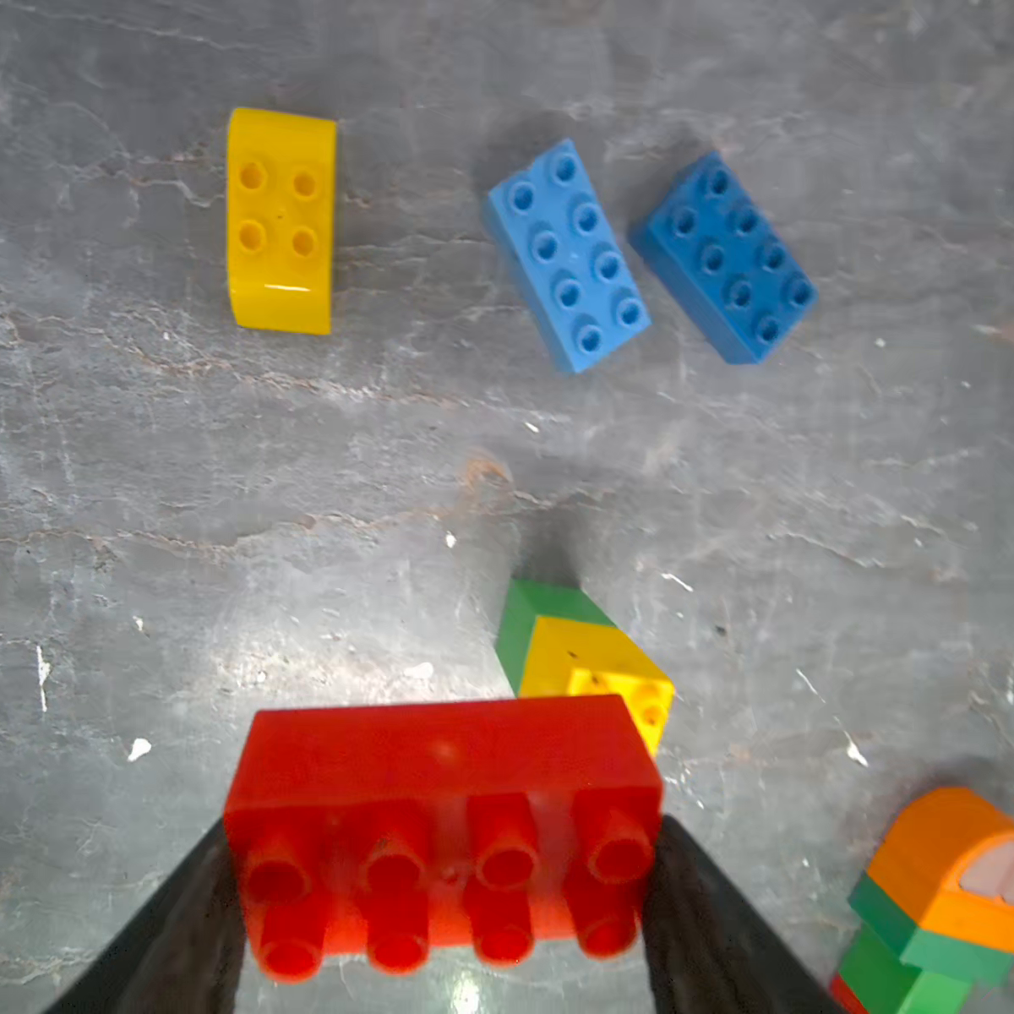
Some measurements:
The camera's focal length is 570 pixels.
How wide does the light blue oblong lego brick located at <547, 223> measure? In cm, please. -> Around 3.6 centimeters across.
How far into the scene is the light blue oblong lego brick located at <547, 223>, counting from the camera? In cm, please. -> It's about 18.9 centimeters away.
